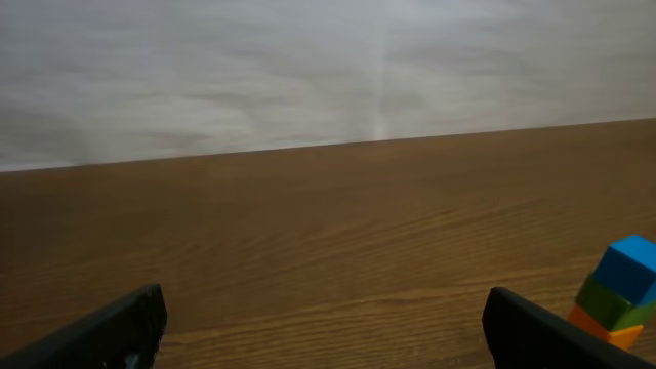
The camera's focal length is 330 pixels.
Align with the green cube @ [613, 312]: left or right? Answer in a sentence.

With the gripper as reference, the green cube @ [613, 312] sits to the right.

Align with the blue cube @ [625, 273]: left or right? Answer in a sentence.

With the gripper as reference, the blue cube @ [625, 273] sits to the right.

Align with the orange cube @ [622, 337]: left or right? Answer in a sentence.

With the gripper as reference, the orange cube @ [622, 337] sits to the right.

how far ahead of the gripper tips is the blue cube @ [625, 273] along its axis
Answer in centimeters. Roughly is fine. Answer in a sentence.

Along the gripper's pointing direction, the blue cube @ [625, 273] lies ahead of the fingertips by 10 cm.

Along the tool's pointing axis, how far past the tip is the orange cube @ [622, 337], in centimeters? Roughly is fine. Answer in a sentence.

In the gripper's forward direction, the gap from the tips to the orange cube @ [622, 337] measures 9 cm.

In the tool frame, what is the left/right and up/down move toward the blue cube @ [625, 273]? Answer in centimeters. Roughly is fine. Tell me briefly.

You'd move 19 cm right and 7 cm down.

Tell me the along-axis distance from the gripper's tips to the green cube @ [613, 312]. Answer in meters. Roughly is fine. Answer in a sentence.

The forward offset of the green cube @ [613, 312] from the gripper's fingertips along the gripper's pointing direction is 0.10 m.

